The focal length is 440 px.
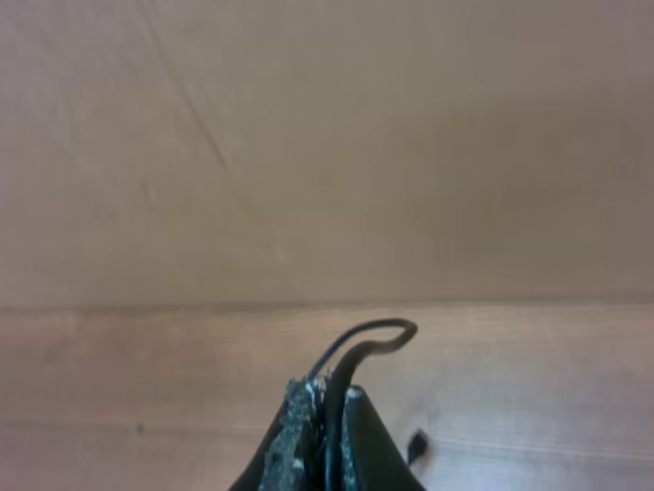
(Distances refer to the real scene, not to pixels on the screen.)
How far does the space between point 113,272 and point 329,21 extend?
1.511 feet

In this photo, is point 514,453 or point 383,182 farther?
point 514,453

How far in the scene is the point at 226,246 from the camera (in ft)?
1.675

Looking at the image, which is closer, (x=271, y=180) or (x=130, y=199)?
(x=271, y=180)

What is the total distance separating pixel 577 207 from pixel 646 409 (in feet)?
0.684

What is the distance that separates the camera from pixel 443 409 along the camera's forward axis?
0.466 metres

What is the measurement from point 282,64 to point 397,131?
0.100 meters

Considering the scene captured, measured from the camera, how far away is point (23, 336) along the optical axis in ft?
2.346

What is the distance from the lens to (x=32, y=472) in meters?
0.568

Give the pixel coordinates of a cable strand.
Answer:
(372, 347)

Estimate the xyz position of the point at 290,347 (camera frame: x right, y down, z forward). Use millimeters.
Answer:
(-45, 128, 563)

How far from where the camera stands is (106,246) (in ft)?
1.786

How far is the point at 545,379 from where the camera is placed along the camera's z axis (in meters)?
0.453

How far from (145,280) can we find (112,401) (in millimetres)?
166

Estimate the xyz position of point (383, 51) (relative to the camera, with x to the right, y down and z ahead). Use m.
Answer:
(0.038, -0.130, 0.295)

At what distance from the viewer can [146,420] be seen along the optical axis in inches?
22.17

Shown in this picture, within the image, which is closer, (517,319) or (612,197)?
(612,197)

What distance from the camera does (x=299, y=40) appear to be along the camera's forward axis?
29.7 centimetres
